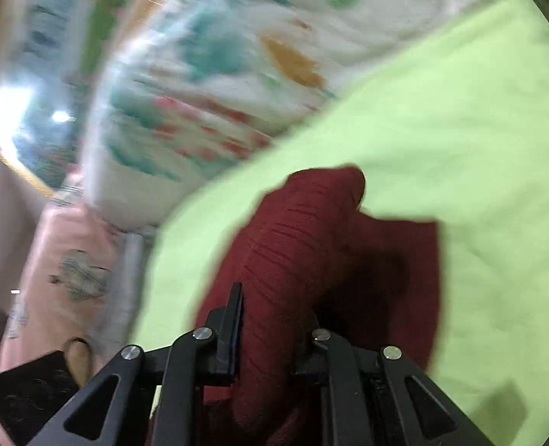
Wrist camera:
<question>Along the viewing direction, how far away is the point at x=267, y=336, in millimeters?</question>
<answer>approx. 75 millimeters</answer>
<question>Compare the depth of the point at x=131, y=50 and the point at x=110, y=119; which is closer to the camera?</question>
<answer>the point at x=131, y=50</answer>
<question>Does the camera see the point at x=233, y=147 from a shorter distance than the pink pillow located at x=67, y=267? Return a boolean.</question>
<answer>true</answer>
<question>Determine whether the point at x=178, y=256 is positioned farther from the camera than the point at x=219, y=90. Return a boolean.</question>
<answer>true</answer>
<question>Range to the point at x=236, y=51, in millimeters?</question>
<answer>approx. 312 millimeters</answer>
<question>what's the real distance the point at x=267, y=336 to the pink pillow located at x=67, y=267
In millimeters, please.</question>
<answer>approx. 886 millimeters</answer>
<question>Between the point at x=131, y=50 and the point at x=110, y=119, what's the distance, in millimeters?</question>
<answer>approx. 166 millimeters</answer>
